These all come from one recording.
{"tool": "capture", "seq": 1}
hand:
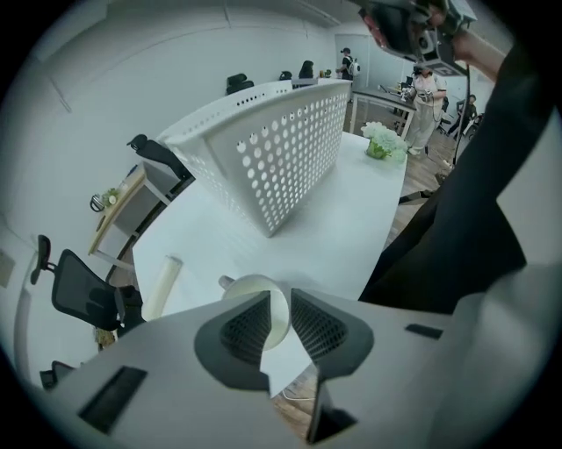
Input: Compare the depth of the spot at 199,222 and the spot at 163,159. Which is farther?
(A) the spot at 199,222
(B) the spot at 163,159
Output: (B) the spot at 163,159
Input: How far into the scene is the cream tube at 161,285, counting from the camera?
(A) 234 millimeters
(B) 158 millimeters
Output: (A) 234 millimeters
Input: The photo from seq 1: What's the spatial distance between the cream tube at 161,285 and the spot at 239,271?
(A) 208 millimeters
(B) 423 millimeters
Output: (A) 208 millimeters
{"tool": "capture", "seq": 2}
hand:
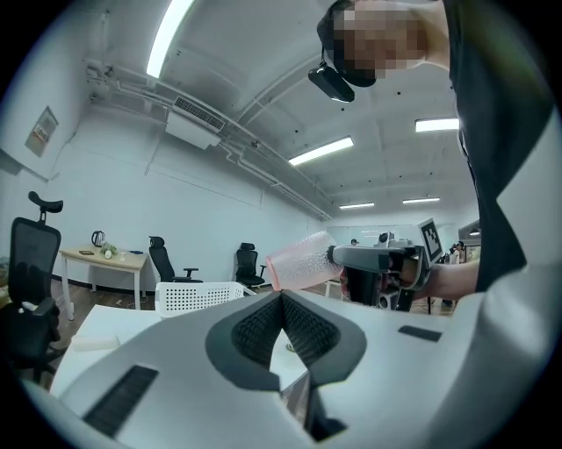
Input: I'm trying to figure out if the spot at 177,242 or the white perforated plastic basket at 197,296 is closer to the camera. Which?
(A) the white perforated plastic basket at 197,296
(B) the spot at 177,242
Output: (A) the white perforated plastic basket at 197,296
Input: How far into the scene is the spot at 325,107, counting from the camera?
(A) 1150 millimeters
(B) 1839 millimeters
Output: (B) 1839 millimeters
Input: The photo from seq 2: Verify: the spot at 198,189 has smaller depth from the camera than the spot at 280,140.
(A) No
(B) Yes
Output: (B) Yes
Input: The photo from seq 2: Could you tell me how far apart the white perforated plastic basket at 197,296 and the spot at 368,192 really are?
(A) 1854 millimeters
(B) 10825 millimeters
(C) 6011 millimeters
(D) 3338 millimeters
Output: (C) 6011 millimeters
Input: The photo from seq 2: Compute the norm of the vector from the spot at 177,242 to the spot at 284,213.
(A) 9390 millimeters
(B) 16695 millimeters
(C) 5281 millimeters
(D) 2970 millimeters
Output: (D) 2970 millimeters
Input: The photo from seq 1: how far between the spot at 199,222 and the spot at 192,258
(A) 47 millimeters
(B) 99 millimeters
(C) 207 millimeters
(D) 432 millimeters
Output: (B) 99 millimeters
